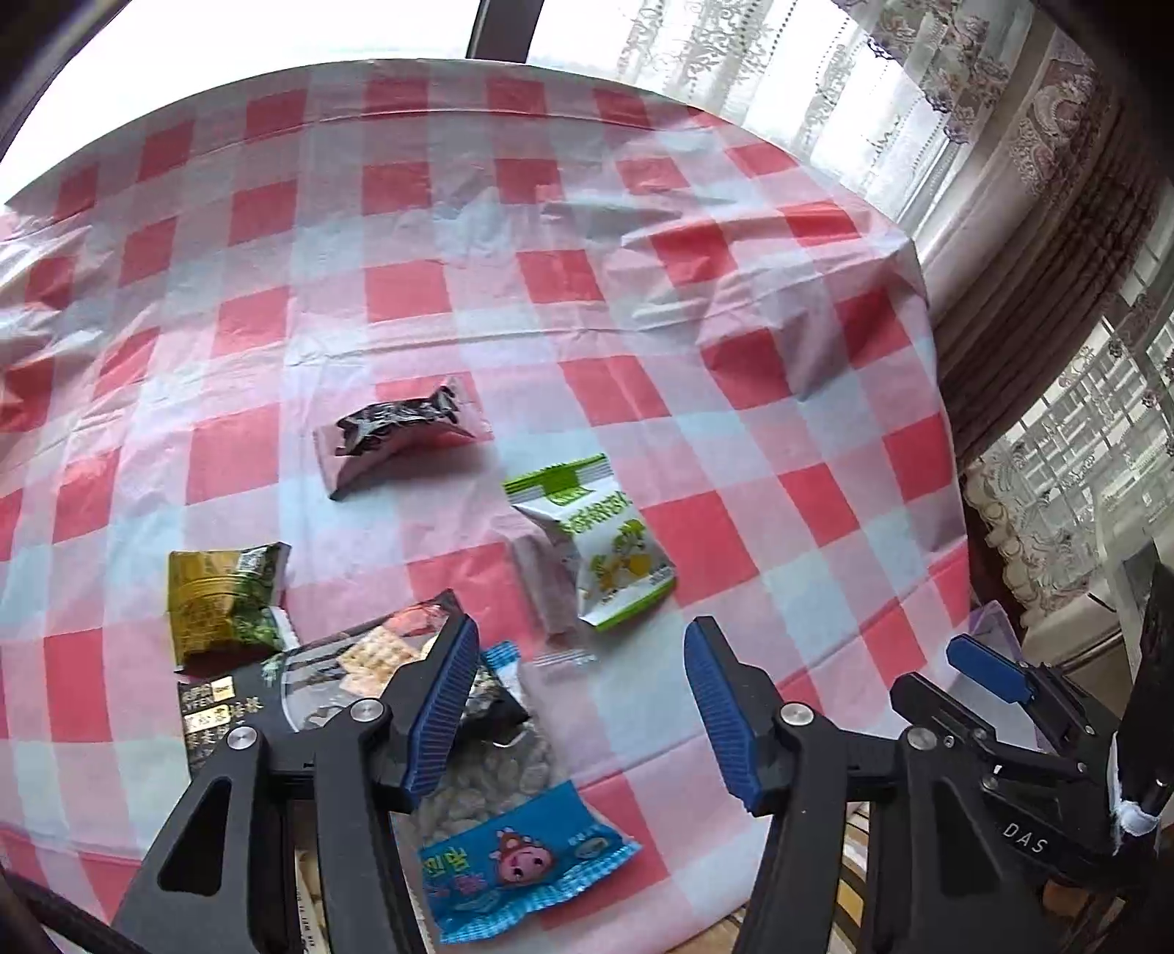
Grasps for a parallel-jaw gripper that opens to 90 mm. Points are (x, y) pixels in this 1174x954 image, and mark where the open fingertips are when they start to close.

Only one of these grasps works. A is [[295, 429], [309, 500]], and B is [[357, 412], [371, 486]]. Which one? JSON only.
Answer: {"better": "B", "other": "misses"}

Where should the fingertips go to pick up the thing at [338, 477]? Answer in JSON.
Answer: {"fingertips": [[408, 391], [493, 473]]}

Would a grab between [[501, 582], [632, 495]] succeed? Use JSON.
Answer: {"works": true}

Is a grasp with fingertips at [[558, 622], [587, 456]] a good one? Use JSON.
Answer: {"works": false, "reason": "slips"}

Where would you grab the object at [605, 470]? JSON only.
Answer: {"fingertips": [[501, 586], [633, 493]]}

